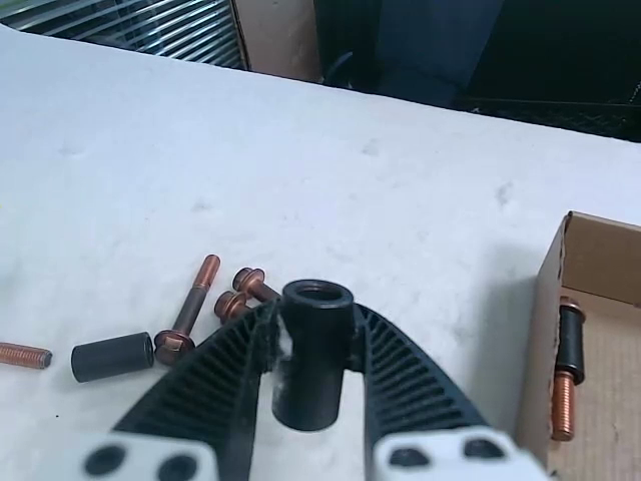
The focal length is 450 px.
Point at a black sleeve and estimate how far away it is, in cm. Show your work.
Pixel: (311, 365)
Edges: (309, 430), (321, 281)
Size in pixels = √((321 − 309)² + (430 − 281)²) = 149 px
True size ≈ 4.4 cm
Depth = focal length × true size ÷ size in pixels = 450 × 4.4 ÷ 149 = 13.3 cm
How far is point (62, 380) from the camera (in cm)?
21.9
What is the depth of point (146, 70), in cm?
49.6
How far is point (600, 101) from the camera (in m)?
0.66
